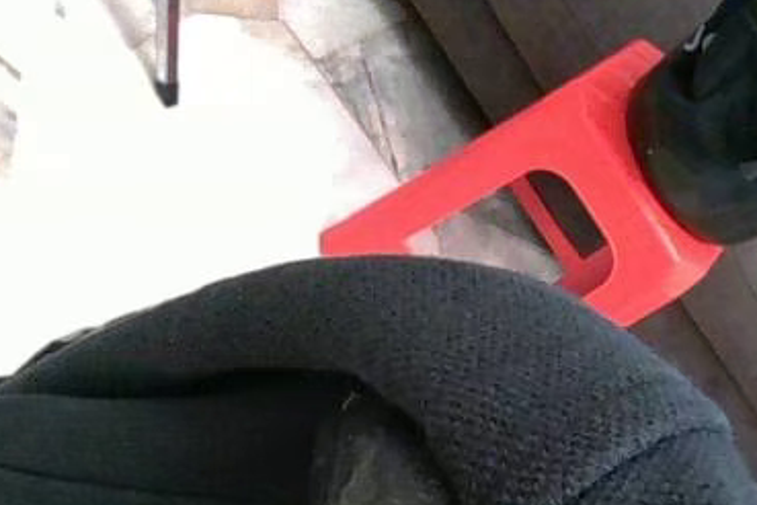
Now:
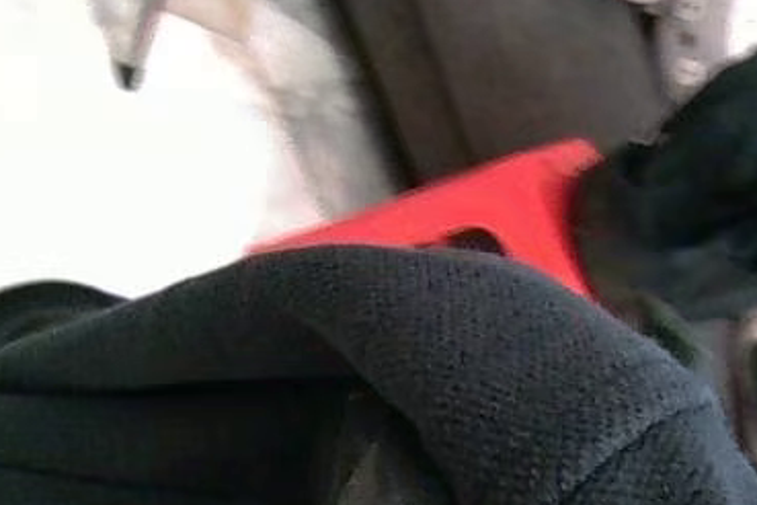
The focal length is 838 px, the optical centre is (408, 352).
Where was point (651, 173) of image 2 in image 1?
[700, 83]
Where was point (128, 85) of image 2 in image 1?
[171, 101]
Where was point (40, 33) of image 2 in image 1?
[75, 76]
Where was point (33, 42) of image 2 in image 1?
[71, 86]
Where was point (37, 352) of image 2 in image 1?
on the gripper
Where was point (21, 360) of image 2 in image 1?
on the gripper
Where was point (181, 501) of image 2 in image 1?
on the gripper
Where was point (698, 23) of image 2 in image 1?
out of view
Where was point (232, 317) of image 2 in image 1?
on the gripper
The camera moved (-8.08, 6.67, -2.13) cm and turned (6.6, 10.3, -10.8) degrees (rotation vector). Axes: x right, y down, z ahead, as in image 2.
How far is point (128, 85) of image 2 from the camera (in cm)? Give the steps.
Match in image 1: (171, 101)
Lens distortion: small
Without the rotation = (171, 101) rotated by (-6.6, -10.3, 10.8) degrees = (55, 135)
Disparity in x = 55 - 128 = -73 px
Pixels from centre = 55 - 408 = -353 px
Depth = (focal length · move right - pixels from centre · move ahead) / disparity = (838 · (-8.08) - (-353) · (-2.13)) / (-73) = (-6771.04 - 751.89) / (-73) = -7522.93 / (-73) = 103.1 cm
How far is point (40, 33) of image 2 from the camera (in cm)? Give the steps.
Match in image 1: (75, 76)
Lens distortion: small
Without the rotation = (75, 76) rotated by (-6.6, -10.3, 10.8) degrees = (-44, 86)
Disparity in x = -44 - 40 = -84 px
Pixels from centre = -44 - 408 = -452 px
Depth = (focal length · move right - pixels from centre · move ahead) / disparity = (838 · (-8.08) - (-452) · (-2.13)) / (-84) = (-6771.04 - 962.76) / (-84) = -7733.8 / (-84) = 92.1 cm
